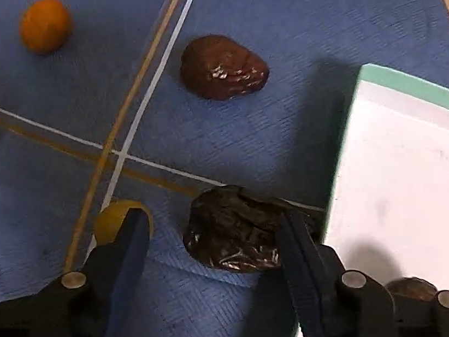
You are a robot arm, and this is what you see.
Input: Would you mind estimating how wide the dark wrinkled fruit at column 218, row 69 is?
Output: It's about 42 millimeters across.
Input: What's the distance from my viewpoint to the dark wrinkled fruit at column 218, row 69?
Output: Roughly 160 millimeters from the viewpoint.
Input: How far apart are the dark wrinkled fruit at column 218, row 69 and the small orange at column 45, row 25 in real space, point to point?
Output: Roughly 112 millimeters in a straight line.
